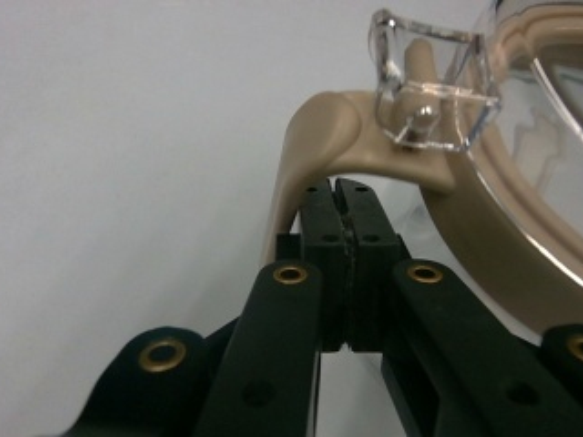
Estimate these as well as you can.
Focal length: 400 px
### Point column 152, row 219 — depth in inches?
6.1in

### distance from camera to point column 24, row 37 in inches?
7.9in

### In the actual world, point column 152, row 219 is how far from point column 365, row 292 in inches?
4.0in

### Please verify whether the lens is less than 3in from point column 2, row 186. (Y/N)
N

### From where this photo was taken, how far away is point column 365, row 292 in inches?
3.3in

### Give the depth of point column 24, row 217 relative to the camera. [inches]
5.9in

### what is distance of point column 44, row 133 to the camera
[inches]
6.8in

